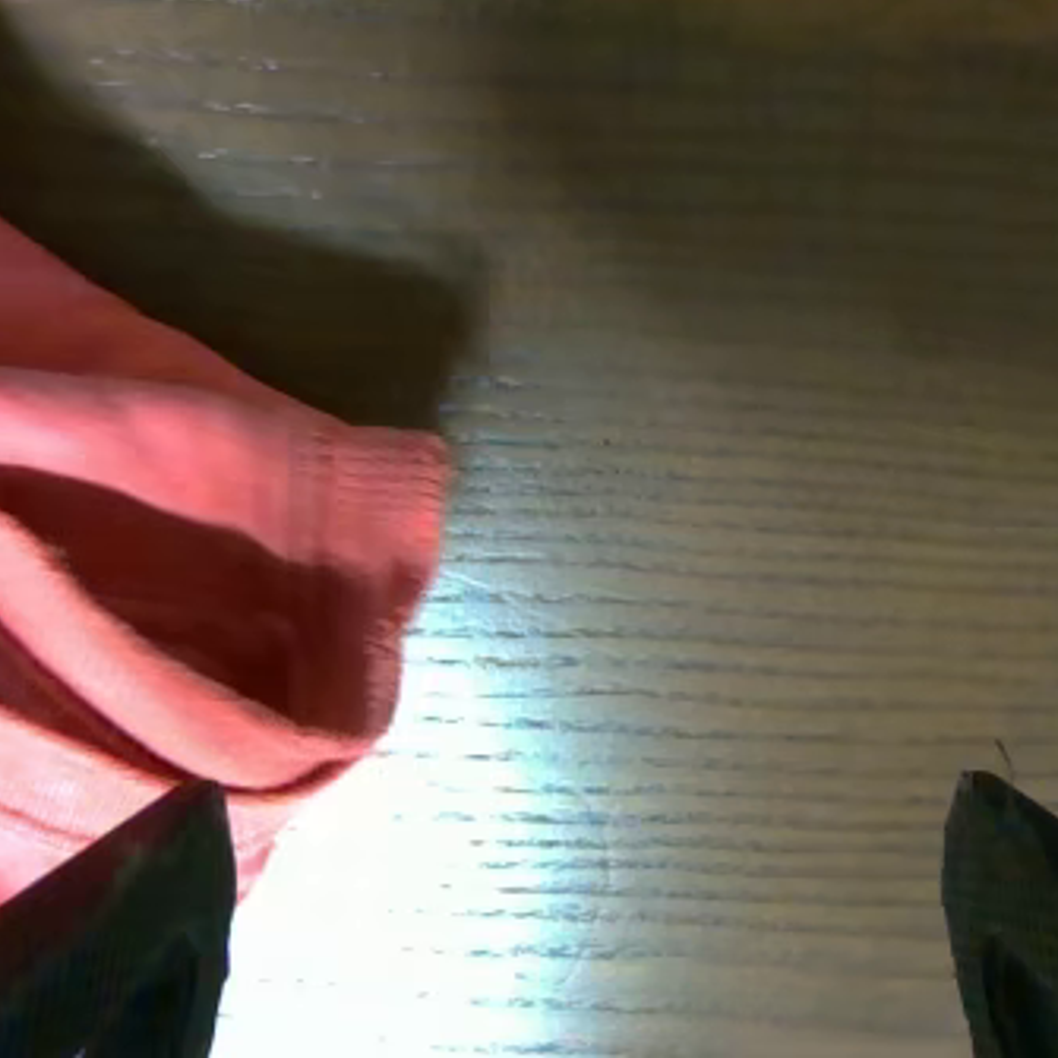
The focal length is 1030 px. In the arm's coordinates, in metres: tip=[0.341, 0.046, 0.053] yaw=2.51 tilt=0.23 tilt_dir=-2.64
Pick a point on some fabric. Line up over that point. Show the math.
Fabric: at (118, 491)
Going straight down, the gripper lands at: (540, 620)
Gap right in the image ≈ -0.060 m
Gap up in the image ≈ 0.023 m
Image right, in the arm's axes = (cos(yaw), sin(yaw)) = (cos(2.51), sin(2.51)) = (-0.807, 0.590)
Image up, in the arm's axes = (-sin(yaw), cos(yaw)) = (-0.590, -0.807)
Move = gap right × image right + gap up × image up = -0.060 × (-0.807, 0.590) + 0.023 × (-0.590, -0.807) = (0.035, -0.054) m
Goal = tip + move = (0.341, 0.046) + (0.035, -0.054) = (0.376, -0.008) m
Length of the move = √(0.035² + (-0.054)²) = 0.064 m
Lined up to begin with (within 0.02 m)? 0.064 ≥ 0.02, so no
